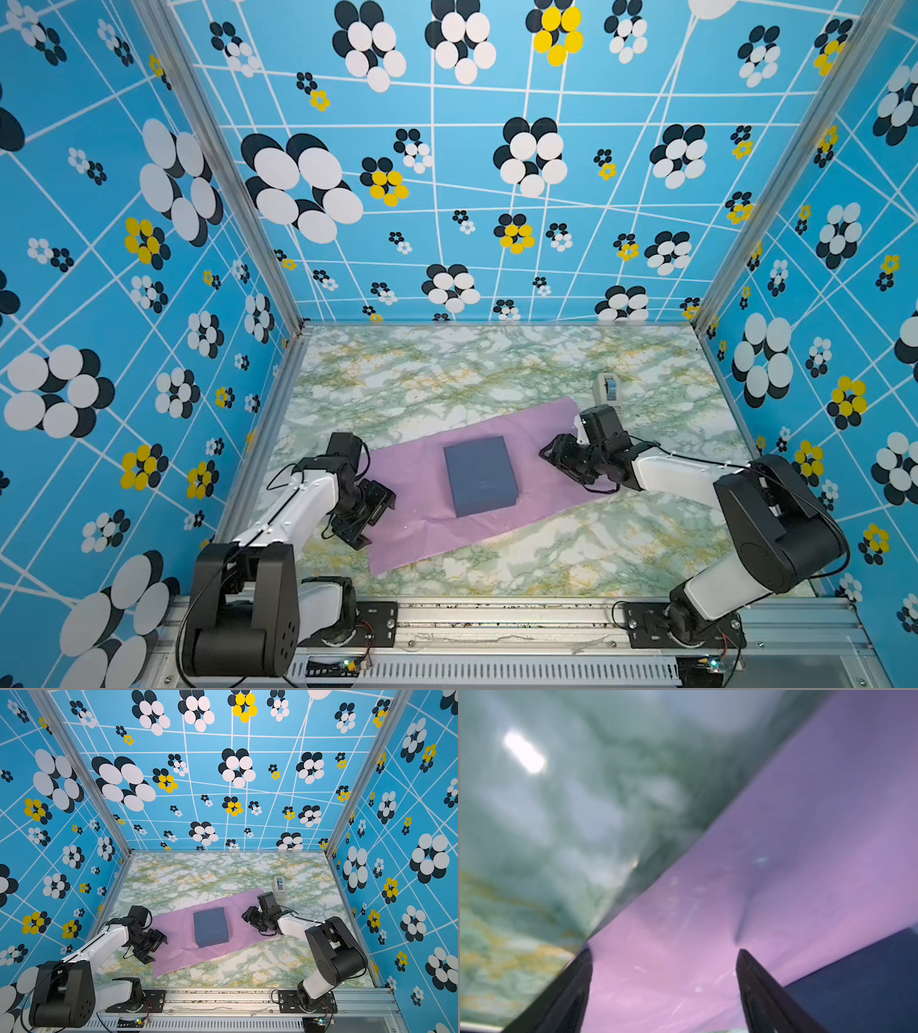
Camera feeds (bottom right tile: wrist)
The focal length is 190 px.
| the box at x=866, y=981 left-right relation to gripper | right |
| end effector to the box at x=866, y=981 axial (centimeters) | 2.4 |
